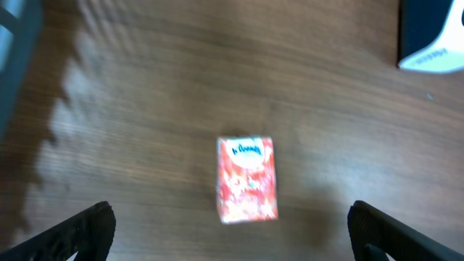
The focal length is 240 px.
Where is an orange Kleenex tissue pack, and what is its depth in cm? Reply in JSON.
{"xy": [247, 196], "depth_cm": 20.8}
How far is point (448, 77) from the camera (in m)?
0.310
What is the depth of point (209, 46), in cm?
23.6
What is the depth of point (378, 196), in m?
0.279
